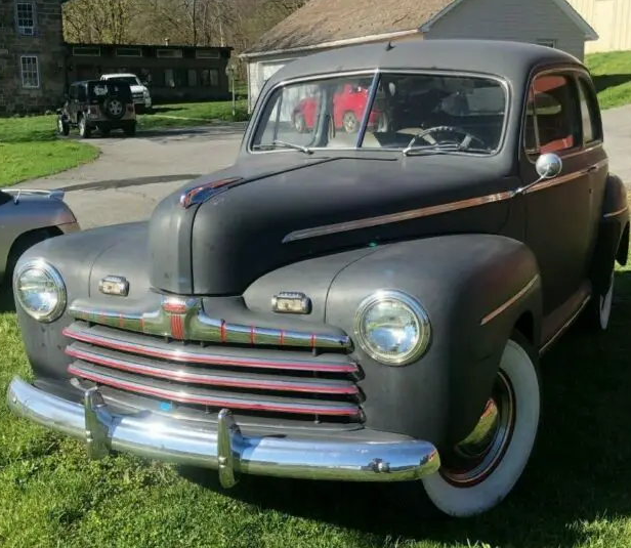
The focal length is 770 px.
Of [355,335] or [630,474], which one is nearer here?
[355,335]

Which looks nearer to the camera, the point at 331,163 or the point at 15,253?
the point at 331,163

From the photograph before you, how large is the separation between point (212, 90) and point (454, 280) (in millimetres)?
39392

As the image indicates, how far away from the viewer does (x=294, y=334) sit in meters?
2.55

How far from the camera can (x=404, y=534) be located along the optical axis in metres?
2.88

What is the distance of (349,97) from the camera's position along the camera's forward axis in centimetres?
391

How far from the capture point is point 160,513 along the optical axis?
3.07m

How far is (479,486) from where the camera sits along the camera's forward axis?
9.74ft

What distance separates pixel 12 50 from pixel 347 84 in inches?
1345

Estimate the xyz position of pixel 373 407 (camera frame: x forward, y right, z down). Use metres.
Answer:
(2.54, 0.19, 0.44)

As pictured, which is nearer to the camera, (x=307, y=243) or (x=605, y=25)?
(x=307, y=243)

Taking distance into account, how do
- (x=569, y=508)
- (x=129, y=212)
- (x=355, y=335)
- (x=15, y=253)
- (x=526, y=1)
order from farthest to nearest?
(x=526, y=1) → (x=129, y=212) → (x=15, y=253) → (x=569, y=508) → (x=355, y=335)

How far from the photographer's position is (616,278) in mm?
6606

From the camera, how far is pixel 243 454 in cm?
248

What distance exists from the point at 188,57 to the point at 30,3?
7875mm

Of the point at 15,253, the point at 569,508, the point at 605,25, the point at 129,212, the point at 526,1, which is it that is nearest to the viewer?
the point at 569,508

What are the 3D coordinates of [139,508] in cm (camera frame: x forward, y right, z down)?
(313, -71, 95)

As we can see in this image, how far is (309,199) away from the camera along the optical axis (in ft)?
9.92

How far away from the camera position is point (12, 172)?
15.5m

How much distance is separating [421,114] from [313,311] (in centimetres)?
155

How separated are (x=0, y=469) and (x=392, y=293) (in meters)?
2.10

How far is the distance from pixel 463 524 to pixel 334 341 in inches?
37.8

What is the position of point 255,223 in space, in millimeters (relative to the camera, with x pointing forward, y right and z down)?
(2813, -218, -183)
